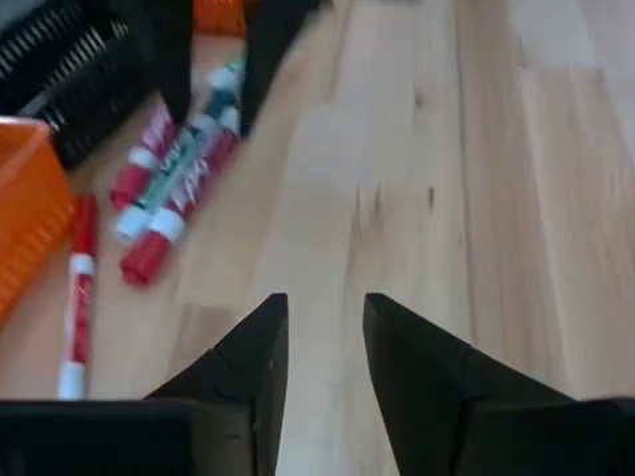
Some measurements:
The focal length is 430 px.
- Pulling the black bin located at (48, 71) toward the side edge of the photo it's closest to: left or right?
1. left 2. right
- 1
- If someone said the camera shows the lone red marker located at (75, 297) on the gripper's left, would you disagree or agree?
1. disagree 2. agree
- 2
- Which half of a mirrored copy of this photo contains the lone red marker located at (75, 297), right or left?
1. left 2. right
- 2
